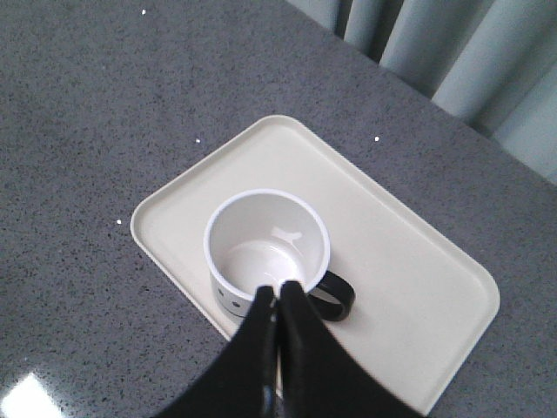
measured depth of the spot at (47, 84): 49.8 centimeters
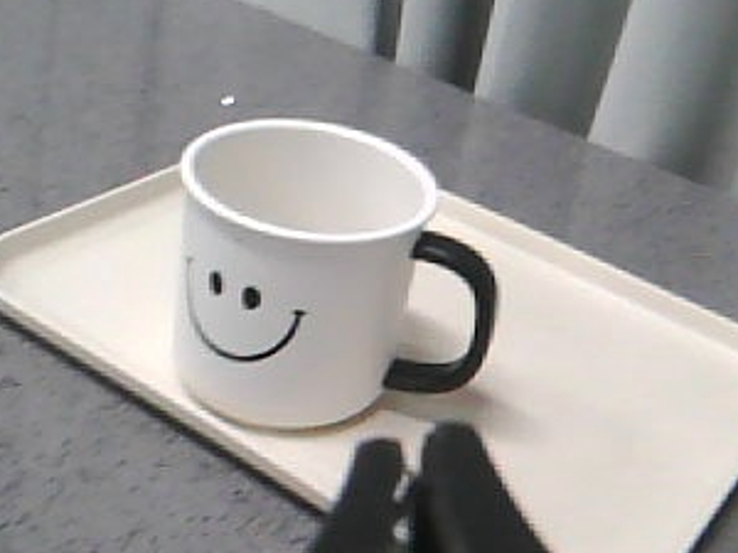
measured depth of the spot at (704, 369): 52.7 centimeters
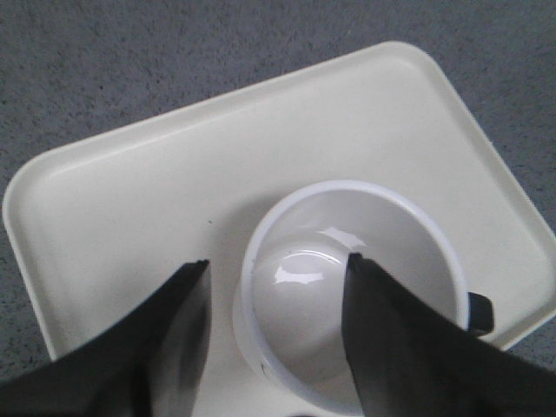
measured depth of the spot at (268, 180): 27.3 centimeters
